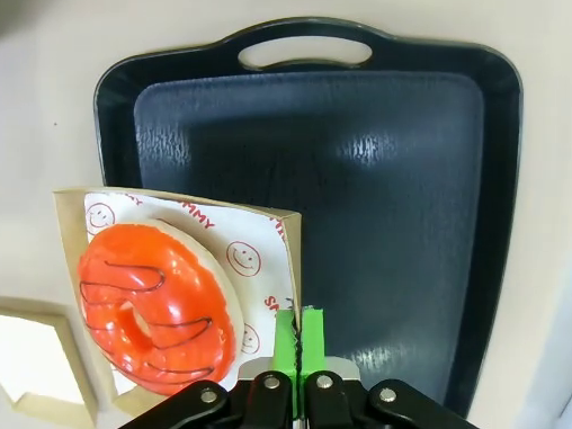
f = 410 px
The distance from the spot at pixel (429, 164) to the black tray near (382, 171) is 35 millimetres.
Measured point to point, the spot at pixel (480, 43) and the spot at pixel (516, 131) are 68 millimetres apart.
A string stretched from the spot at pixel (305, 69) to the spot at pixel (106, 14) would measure 155 millimetres.
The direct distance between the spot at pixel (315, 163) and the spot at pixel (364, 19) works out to 106 millimetres.
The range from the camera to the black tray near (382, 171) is 280 millimetres.
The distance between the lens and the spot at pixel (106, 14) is 257 millimetres.
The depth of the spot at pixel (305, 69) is 260 millimetres.
